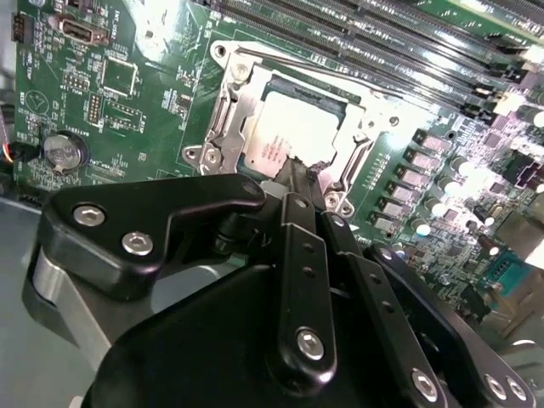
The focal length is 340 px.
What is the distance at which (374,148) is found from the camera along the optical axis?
181 mm

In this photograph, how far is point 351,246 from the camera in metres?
0.11

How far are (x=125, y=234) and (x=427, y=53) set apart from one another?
0.16 m

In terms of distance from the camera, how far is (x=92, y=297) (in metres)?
0.07

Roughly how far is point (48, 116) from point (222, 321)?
6.76 inches

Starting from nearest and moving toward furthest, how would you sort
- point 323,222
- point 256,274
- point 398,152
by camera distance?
1. point 256,274
2. point 323,222
3. point 398,152

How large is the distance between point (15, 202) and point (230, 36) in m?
0.16

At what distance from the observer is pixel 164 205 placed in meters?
0.09

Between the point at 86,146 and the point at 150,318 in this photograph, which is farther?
the point at 86,146

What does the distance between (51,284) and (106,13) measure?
0.14m

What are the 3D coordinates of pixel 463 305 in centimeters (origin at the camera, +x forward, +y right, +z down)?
(22.4, 12.9, 6.9)

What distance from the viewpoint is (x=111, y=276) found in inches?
2.65

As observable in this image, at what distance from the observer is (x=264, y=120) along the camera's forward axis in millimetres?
169

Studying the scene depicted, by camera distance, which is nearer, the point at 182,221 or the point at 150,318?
the point at 150,318

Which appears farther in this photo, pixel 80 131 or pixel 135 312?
pixel 80 131

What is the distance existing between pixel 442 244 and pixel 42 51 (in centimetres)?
24.5

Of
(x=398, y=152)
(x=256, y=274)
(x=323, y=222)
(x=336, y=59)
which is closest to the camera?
(x=256, y=274)

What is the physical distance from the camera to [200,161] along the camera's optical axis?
0.18 m

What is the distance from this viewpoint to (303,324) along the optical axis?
2.65 inches

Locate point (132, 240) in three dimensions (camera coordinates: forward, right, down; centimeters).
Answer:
(7.2, -3.0, 0.8)

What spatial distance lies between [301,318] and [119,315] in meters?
0.04

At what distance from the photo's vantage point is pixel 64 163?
7.28 inches

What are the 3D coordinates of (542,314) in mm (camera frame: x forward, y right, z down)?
(184, 150, 62)
